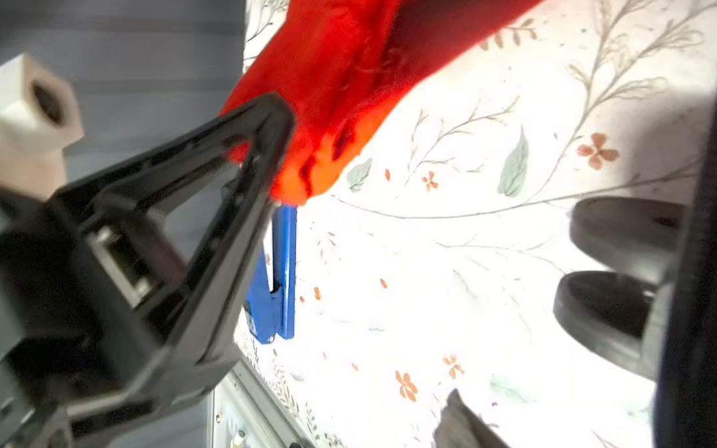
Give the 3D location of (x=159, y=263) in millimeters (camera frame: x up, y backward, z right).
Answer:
(-11, -126, -60)

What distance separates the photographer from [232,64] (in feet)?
1.507

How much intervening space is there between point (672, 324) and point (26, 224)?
0.146m

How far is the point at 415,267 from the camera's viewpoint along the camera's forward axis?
0.988 ft

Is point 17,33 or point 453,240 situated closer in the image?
point 453,240

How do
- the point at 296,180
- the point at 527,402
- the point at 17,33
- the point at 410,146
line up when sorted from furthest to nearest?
the point at 17,33
the point at 410,146
the point at 527,402
the point at 296,180

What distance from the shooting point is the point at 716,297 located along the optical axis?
0.094 m

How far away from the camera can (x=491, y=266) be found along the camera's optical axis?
10.34 inches

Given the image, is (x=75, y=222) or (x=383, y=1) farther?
(x=383, y=1)

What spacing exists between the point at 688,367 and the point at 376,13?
0.428ft

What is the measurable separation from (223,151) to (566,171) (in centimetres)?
15.9

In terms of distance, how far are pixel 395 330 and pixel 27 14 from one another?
1.248 feet

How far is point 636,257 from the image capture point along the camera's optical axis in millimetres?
160

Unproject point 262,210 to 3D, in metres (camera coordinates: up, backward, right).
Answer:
(0.004, -0.136, -0.031)

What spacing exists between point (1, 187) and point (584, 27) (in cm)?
22.9

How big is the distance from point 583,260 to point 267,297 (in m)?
0.257

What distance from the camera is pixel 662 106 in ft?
0.645

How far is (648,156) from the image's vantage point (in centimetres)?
20.3

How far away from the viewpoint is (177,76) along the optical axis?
0.423 m

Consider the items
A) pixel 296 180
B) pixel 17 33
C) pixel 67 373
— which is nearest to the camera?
pixel 67 373

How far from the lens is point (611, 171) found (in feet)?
0.700

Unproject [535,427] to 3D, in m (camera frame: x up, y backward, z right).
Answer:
(-0.094, -0.263, 0.084)

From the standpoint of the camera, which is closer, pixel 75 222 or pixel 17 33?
pixel 75 222
